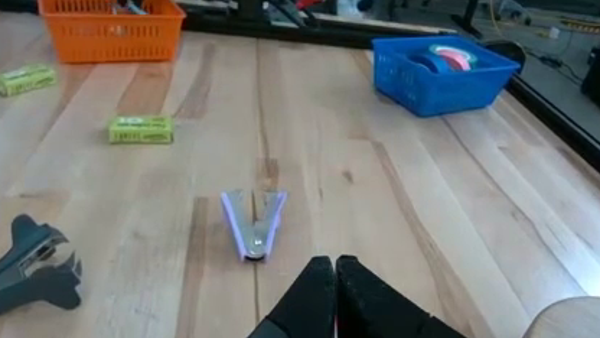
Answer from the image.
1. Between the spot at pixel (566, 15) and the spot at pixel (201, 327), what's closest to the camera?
The spot at pixel (201, 327) is nearer the lens.
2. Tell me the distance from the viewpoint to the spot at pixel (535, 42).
Somewhere near 378.8 cm.
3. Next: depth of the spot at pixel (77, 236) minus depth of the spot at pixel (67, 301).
About 5.2 cm further away.
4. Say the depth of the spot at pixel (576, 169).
The depth is 47.7 cm.
